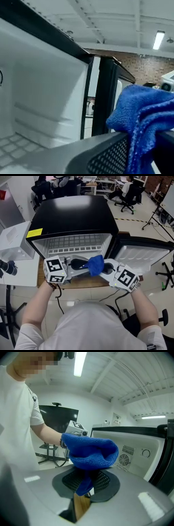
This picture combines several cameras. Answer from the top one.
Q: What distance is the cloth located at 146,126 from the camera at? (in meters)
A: 0.090 m
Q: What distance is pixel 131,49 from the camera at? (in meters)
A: 3.792 m
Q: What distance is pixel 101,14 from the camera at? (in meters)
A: 2.644 m
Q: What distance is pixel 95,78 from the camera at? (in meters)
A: 0.224 m
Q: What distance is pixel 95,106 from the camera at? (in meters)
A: 0.225 m
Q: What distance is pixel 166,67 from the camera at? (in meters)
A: 3.120 m
